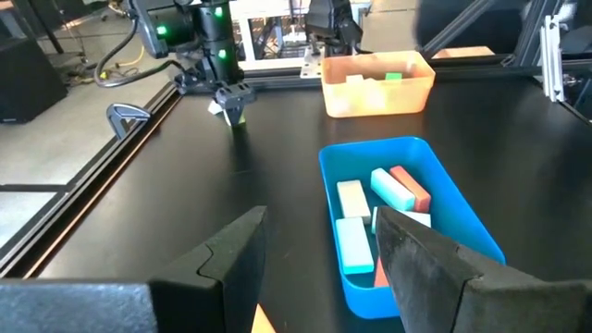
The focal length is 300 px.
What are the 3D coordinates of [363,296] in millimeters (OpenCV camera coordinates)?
(50, 97, 227)

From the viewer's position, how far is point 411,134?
0.473 m

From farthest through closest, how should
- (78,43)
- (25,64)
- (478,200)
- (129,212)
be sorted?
(78,43)
(25,64)
(129,212)
(478,200)

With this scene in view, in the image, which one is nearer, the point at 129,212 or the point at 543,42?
the point at 129,212

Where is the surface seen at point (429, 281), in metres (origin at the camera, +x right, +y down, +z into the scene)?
(0.032, 0.027, 0.072)

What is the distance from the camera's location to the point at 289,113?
564 mm

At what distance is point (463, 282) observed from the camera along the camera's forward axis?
6.0cm

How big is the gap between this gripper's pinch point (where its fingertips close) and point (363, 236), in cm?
21.3

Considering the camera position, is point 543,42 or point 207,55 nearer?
point 207,55

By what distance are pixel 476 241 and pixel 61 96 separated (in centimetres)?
385.1

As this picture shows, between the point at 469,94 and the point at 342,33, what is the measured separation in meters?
0.261

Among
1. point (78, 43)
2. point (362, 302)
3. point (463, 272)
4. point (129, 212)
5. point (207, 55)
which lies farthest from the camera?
point (78, 43)

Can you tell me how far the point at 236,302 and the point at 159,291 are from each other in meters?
0.035

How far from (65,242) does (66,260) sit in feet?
0.104

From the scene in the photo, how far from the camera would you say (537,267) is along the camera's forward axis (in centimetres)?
28.4

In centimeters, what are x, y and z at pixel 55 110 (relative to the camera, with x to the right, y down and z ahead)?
(-230.7, -55.9, 282.6)

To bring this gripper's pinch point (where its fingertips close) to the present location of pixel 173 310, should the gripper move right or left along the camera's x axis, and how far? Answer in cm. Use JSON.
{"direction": "left", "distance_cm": 2.6}

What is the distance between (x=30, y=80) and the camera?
2718 mm

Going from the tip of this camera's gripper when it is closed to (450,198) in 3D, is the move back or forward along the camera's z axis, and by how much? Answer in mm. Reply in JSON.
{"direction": "forward", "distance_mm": 183}

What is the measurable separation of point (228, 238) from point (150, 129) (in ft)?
1.865

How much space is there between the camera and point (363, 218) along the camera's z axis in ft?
1.085

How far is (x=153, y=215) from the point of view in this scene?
394mm

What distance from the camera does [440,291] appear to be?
68mm

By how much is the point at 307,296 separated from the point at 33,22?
4.624 metres

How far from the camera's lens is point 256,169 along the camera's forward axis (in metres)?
0.445

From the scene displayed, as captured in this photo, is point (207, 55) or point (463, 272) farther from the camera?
point (207, 55)

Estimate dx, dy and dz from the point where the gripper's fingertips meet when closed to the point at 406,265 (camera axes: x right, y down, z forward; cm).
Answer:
(2.0, 0.8, -2.7)
